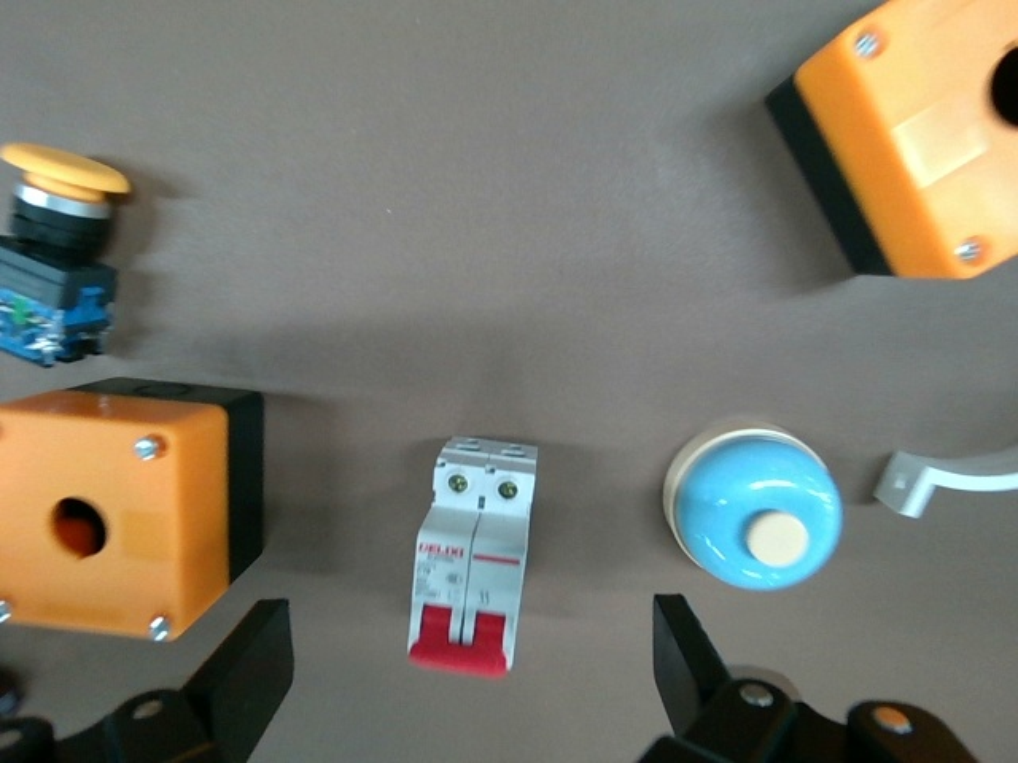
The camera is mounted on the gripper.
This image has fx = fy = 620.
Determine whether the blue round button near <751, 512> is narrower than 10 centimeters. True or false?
True
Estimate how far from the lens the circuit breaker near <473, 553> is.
20 centimeters
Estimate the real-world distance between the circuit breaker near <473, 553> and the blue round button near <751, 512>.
10 centimeters
